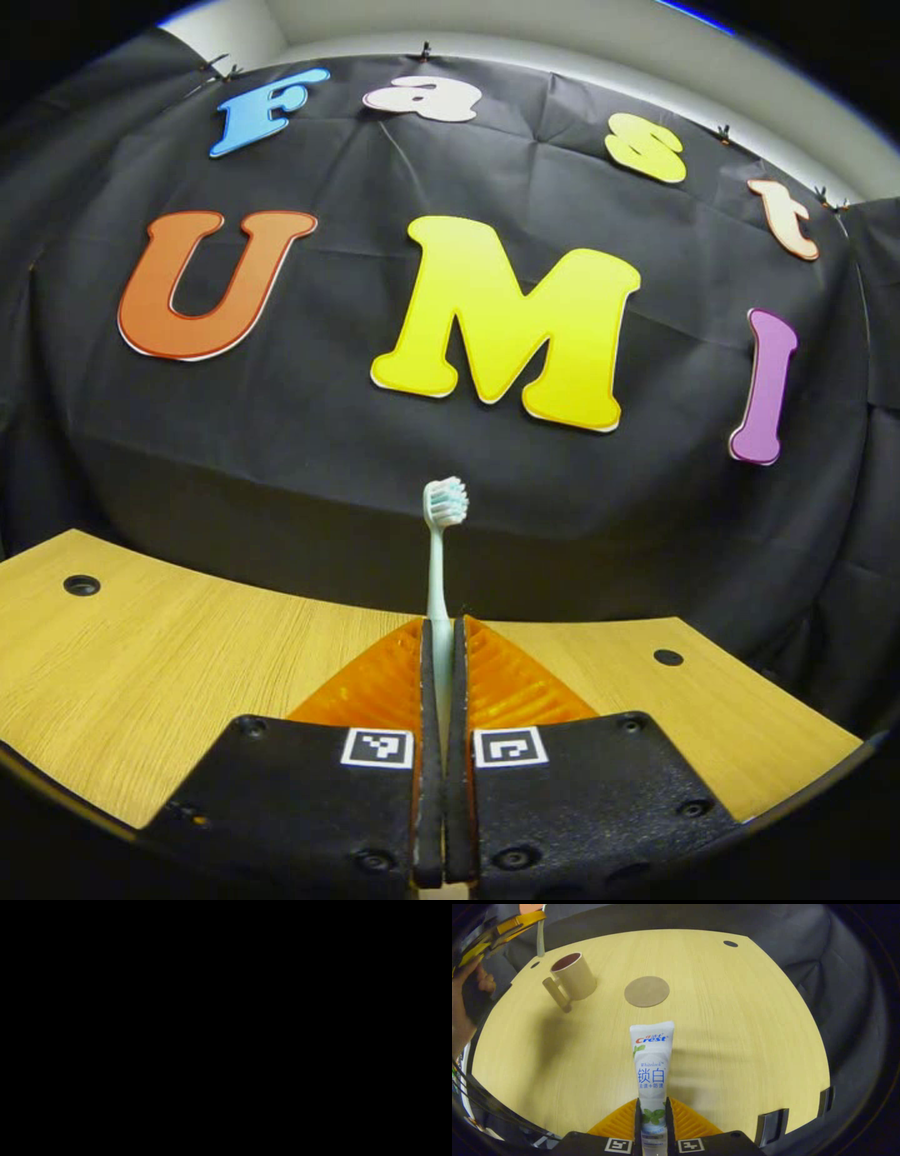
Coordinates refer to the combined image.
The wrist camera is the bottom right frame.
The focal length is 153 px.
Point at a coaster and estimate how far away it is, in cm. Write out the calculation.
Location: (646, 991)
Edge pixels: (624, 992), (669, 992)
Span in pixels = 669 − 624 = 45 px
Actual span ≈ 8.9 cm
Distance from the camera = focal length × actual span / span in pixels = 153 × 8.9 / 45 = 30.3 cm
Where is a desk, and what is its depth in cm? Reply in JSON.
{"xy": [740, 1023], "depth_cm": 23.5}
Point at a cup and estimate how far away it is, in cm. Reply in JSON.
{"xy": [573, 975], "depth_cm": 24.4}
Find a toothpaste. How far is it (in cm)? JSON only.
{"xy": [652, 1061], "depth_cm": 12.6}
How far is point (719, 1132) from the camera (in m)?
0.074
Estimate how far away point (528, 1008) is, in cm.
31.2
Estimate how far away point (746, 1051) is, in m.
0.209
